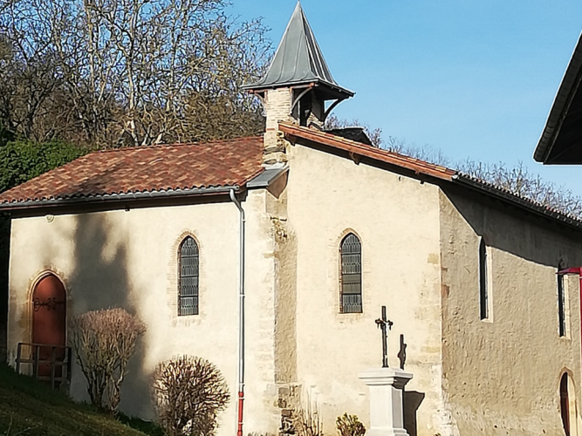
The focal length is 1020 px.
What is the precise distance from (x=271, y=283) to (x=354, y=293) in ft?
5.55

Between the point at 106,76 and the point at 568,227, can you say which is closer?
the point at 568,227

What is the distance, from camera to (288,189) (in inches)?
848

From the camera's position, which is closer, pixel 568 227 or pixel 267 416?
pixel 267 416

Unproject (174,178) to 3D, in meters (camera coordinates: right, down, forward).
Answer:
(-2.48, -0.85, 21.87)

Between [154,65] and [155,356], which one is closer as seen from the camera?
[155,356]

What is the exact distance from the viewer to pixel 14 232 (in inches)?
921

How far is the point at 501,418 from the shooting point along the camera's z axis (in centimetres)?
2105

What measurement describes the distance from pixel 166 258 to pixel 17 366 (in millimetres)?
4108

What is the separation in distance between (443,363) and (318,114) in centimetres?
661

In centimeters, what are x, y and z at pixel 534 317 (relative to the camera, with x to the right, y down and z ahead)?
(547, 224, 2302)

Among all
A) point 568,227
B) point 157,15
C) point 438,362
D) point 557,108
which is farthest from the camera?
point 157,15

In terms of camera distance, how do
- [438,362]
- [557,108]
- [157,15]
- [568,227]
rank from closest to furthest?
[557,108] < [438,362] < [568,227] < [157,15]

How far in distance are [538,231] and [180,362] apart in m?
8.99

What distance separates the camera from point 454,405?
19704mm

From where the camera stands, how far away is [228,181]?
20.9 m

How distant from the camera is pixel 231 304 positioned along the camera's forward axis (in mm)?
20937

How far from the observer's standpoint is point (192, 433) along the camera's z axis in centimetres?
2016

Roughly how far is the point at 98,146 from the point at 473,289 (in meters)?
18.3

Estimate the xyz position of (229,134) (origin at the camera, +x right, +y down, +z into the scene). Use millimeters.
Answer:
(-2157, -2902, 35687)

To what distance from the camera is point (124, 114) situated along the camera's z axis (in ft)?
119

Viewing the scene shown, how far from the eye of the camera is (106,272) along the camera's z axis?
22201 millimetres

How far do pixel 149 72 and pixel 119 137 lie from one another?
9.33 ft
